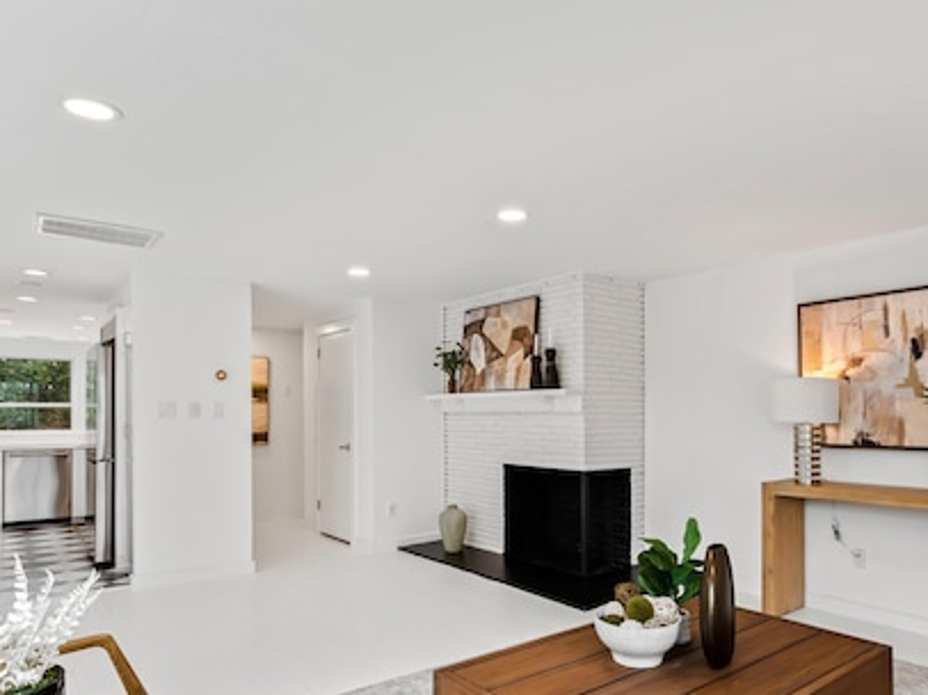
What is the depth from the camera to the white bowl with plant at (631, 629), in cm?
217.6
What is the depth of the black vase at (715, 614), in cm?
215.4
